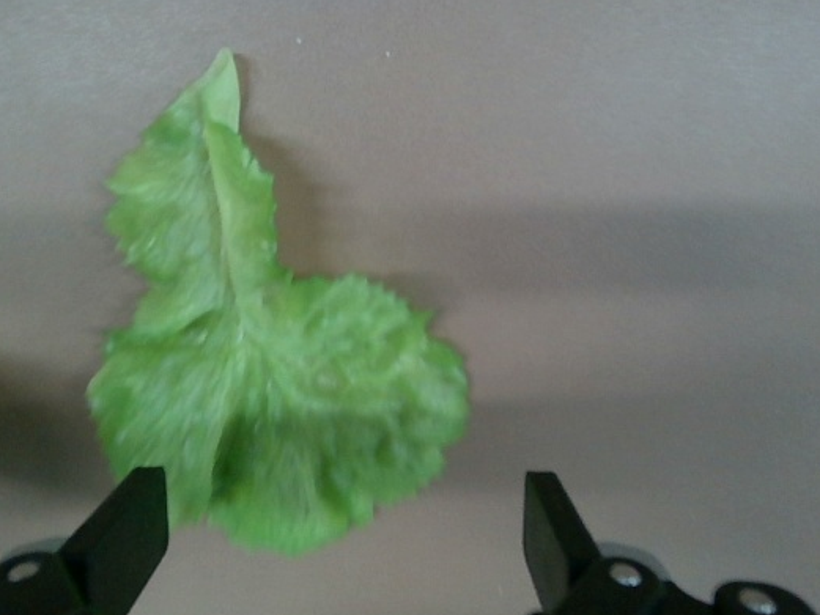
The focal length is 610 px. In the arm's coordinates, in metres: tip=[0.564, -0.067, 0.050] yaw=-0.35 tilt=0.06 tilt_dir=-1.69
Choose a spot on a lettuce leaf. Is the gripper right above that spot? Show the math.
Lettuce leaf: pixel (298, 403)
Where the gripper would land: (356, 413)
Gap right in the picture: about -0.020 m
Gap up in the picture: about 0.005 m
Picture right, in the arm's axes = (cos(yaw), sin(yaw)) = (cos(-0.35), sin(-0.35)) = (0.939, -0.343)
Picture up, in the arm's axes = (-sin(yaw), cos(yaw)) = (0.343, 0.939)
Move = gap right * picture right + gap up * picture up = -0.020 * (0.939, -0.343) + 0.005 * (0.343, 0.939) = (-0.017, 0.012) m
Target = tip + move = (0.564, -0.067) + (-0.017, 0.012) = (0.547, -0.055) m
Distance to move = sqrt((-0.017)^2 + 0.012^2) = 0.021 m
Lined up (within 0.02 m)? 0.021 >= 0.02, so no
